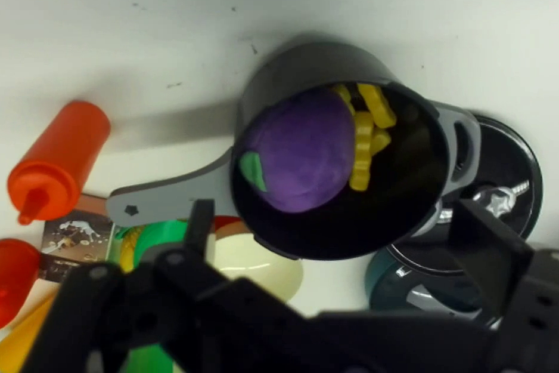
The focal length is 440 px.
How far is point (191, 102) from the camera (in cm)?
29.5
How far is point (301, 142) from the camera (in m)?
0.225
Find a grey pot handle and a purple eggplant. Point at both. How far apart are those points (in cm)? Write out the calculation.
Grey pot handle: at (177, 197), depth: about 24.1 cm
Purple eggplant: at (306, 150), depth: about 22.6 cm
Gap in the image plane: about 7.3 cm
Depth gap = 24.1 - 22.6 = 1.5 cm
Distance = sqrt(gap in the image plane^2 + depth gap^2) = sqrt(7.3^2 + 1.5^2) = 7.5 cm
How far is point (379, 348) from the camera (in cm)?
8.6
